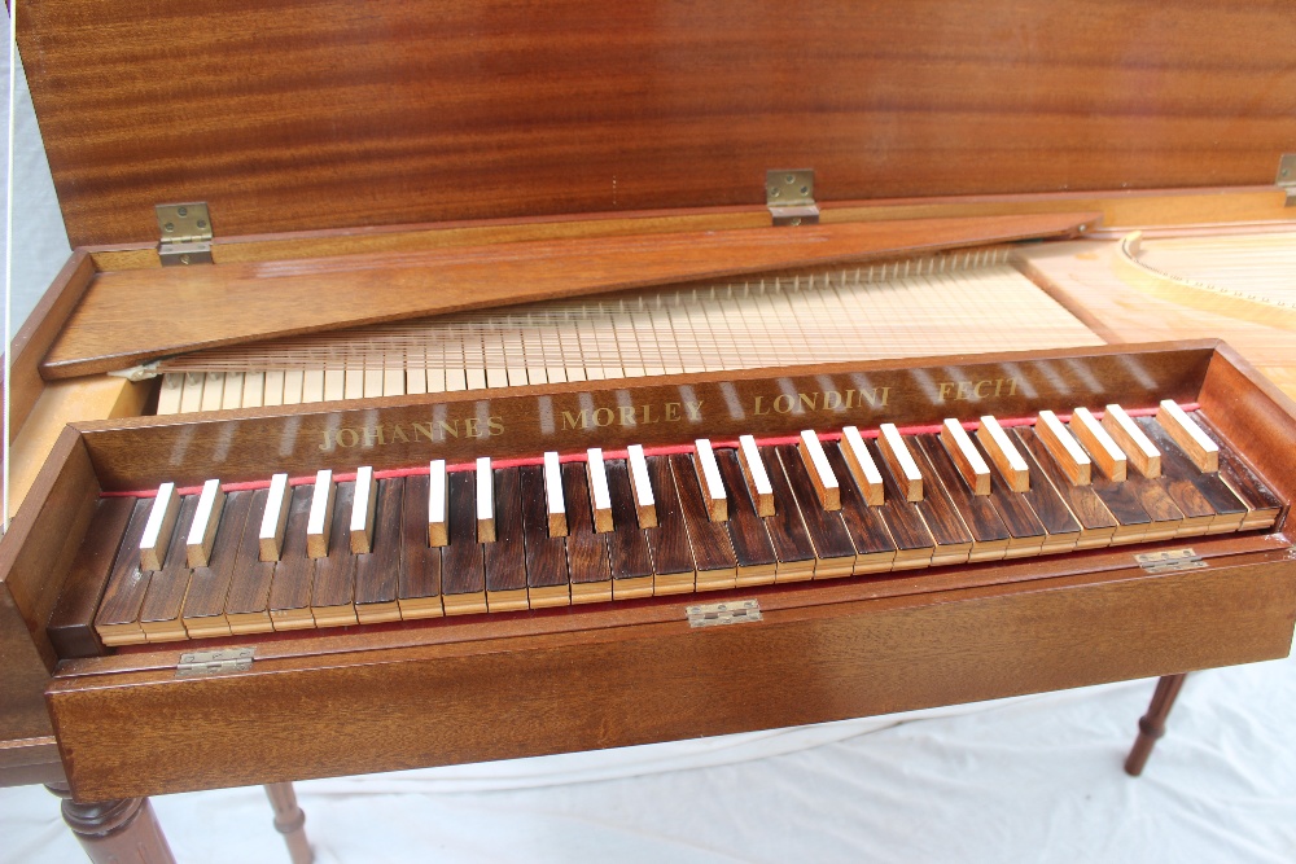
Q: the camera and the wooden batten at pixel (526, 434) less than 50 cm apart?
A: No
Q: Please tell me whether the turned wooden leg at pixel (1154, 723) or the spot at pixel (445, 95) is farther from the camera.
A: Farther: the turned wooden leg at pixel (1154, 723)
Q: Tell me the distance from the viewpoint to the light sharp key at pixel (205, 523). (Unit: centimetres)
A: 86.5 cm.
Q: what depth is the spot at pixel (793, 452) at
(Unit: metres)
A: I'd estimate 0.944 m.
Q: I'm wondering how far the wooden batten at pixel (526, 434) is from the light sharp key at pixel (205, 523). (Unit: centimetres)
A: ~18.8 cm
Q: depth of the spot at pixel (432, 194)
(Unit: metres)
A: 1.090 m, roughly.
